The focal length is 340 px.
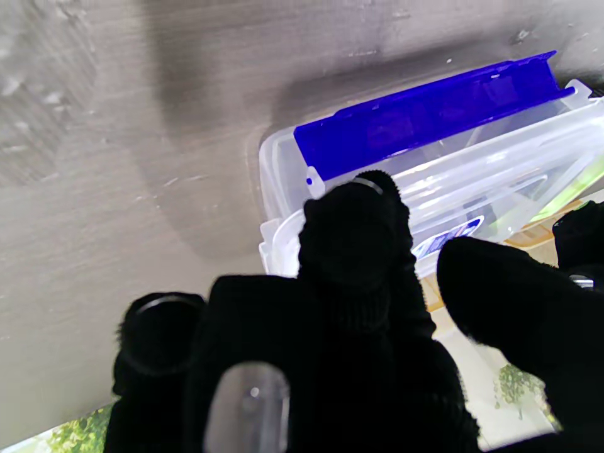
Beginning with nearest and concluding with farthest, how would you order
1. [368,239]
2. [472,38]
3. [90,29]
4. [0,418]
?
[368,239] < [90,29] < [472,38] < [0,418]

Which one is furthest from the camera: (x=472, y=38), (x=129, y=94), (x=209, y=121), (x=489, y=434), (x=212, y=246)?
(x=489, y=434)

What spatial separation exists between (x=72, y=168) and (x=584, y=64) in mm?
357

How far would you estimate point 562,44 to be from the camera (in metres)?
0.229

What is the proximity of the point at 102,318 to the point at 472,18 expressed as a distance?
12.40 inches

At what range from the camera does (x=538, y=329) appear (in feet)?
0.215

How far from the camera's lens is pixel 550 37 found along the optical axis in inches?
8.53

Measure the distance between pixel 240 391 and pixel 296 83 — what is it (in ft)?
0.481

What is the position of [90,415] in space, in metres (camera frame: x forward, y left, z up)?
(0.441, 0.269, -0.240)

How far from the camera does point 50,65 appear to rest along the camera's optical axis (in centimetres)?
11.4

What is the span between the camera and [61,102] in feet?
0.411

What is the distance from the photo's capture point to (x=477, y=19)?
17.8cm

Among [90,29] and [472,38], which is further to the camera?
[472,38]

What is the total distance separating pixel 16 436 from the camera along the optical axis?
40.6 cm

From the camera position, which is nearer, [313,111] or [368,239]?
[368,239]

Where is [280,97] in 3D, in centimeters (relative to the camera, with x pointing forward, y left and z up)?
(16.5, 1.0, 6.2)

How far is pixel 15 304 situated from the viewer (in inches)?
8.22

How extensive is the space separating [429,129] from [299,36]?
0.071m

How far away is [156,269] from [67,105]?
0.139 m

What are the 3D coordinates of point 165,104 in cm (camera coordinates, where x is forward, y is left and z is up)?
(14.4, 5.7, 5.1)

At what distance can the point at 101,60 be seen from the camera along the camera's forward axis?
11.9cm

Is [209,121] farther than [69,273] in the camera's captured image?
No

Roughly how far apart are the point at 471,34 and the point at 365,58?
0.221ft
